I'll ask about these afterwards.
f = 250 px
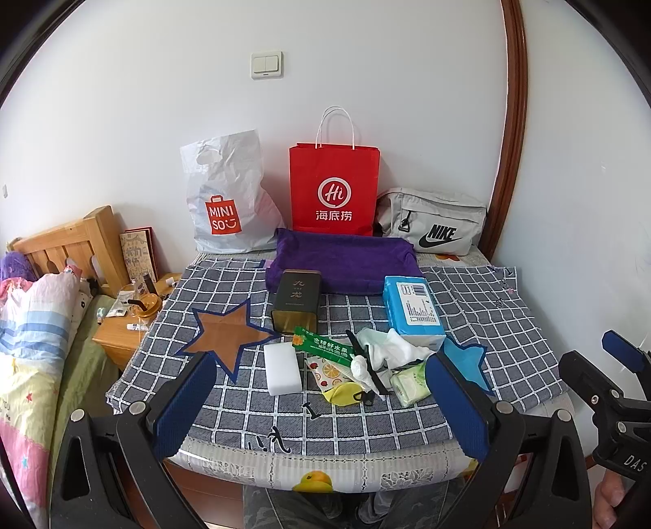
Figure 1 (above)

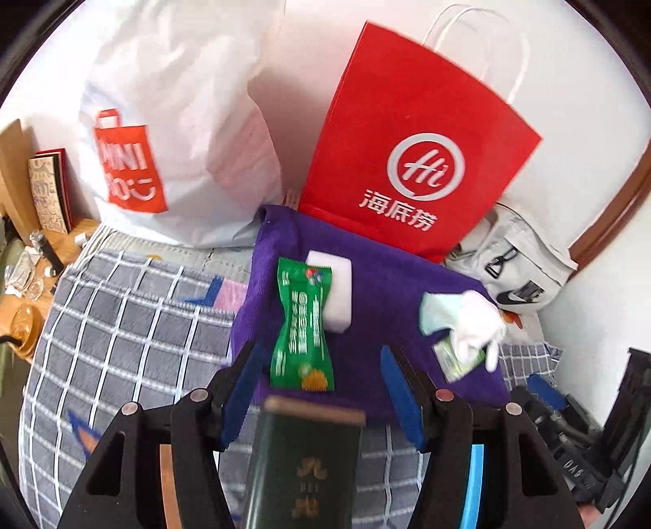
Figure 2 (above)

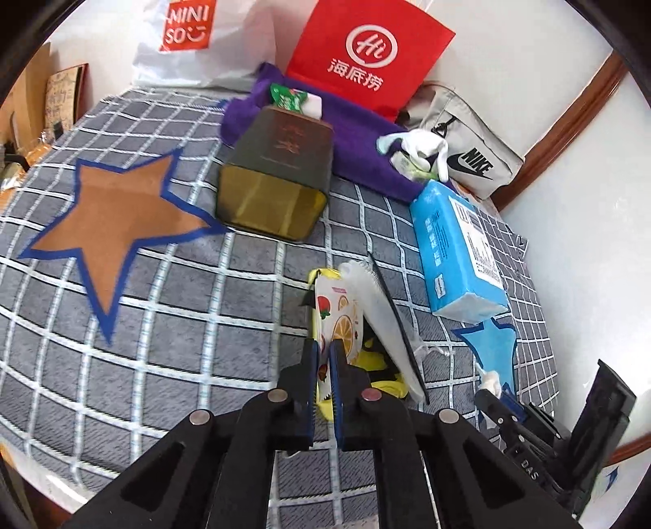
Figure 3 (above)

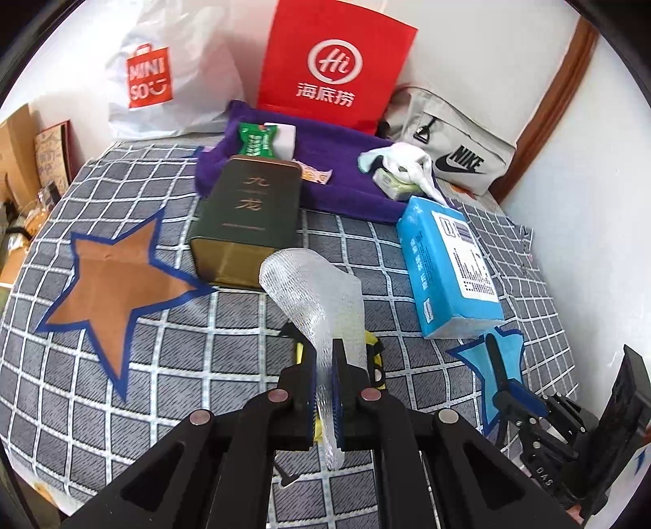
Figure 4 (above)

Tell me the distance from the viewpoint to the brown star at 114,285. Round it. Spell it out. Seventeen centimetres
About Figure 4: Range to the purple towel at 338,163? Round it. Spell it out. Thirty-six centimetres
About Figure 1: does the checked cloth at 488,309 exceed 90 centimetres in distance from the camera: No
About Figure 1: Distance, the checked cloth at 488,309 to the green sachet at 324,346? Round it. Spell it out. Forty-one centimetres
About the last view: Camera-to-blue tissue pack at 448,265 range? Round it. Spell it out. Twenty-two centimetres
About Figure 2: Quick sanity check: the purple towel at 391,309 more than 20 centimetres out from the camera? Yes
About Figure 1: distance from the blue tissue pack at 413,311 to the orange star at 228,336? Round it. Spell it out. Thirty-four centimetres
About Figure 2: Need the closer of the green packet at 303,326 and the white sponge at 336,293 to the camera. The green packet
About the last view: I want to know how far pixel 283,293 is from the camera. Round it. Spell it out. Thirteen centimetres
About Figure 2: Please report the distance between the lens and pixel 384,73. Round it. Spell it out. Fifteen centimetres
